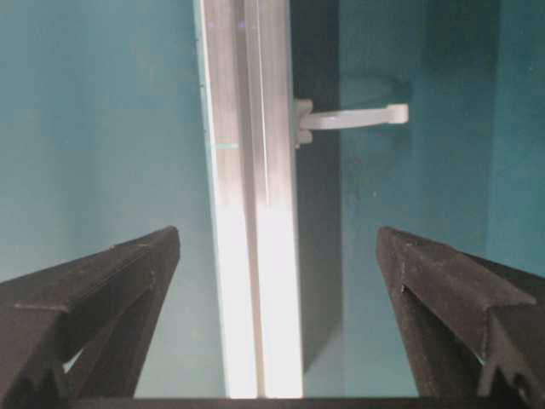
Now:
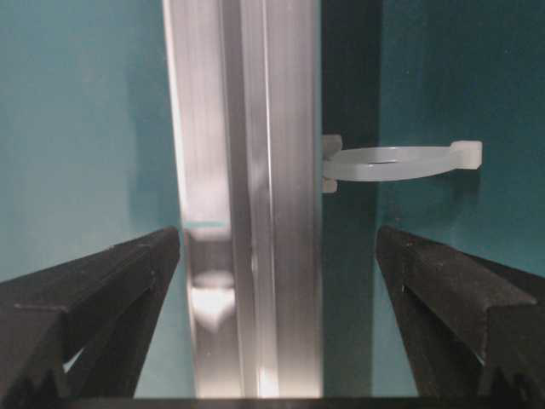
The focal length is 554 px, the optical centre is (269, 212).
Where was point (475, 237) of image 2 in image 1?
[410, 175]
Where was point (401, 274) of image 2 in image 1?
on the gripper
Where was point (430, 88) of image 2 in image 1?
[372, 68]
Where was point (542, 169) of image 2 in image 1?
[455, 125]
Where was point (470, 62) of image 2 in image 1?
[399, 50]
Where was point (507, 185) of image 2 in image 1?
[430, 136]
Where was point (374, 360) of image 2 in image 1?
[342, 270]
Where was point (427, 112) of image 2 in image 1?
[371, 85]
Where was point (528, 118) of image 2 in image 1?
[442, 89]
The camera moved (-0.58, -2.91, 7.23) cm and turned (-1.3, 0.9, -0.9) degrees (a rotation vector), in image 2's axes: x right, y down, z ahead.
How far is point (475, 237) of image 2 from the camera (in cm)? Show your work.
Match in image 1: (410, 175)
Lens distortion: small
With the camera's turn undone = (410, 175) rotated by (1.3, -0.9, 0.9) degrees = (402, 165)
Shift in x = 402 - 475 = -73 px
Pixels from centre = 402 - 269 = 133 px
Depth = (focal length × move right - pixels from centre × move ahead) / shift = (554 × (-0.58) - 133 × 7.23) / (-73) = (-321.32 - 961.59) / (-73) = -1282.91 / (-73) = 17.6 cm
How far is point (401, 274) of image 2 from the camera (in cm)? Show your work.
Match in image 1: it moves with the camera, so can't triangulate
Depth ≈ 14.2 cm
